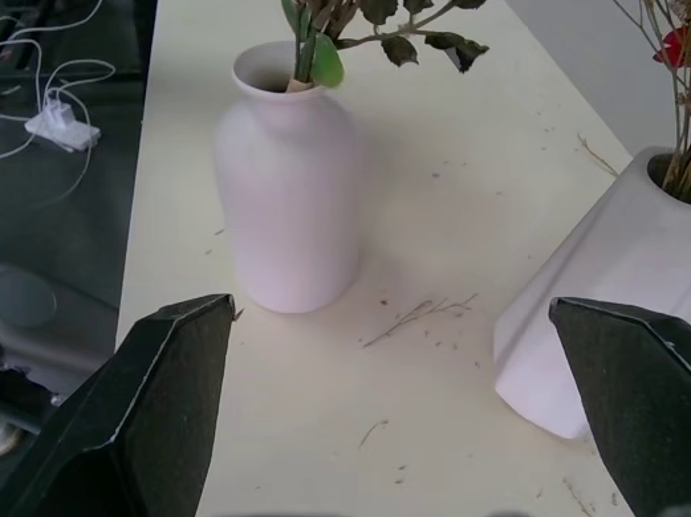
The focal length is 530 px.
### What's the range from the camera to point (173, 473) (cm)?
approximately 7.0cm

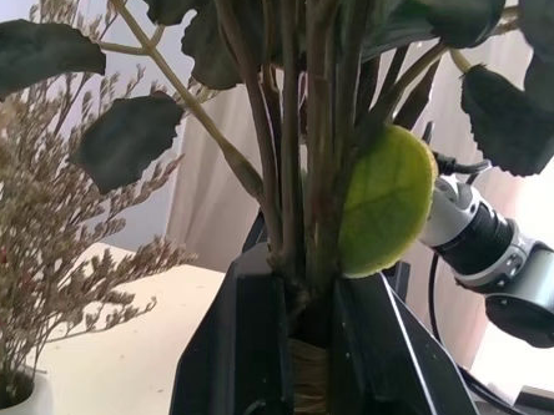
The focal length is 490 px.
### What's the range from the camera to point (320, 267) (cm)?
approximately 7.8cm

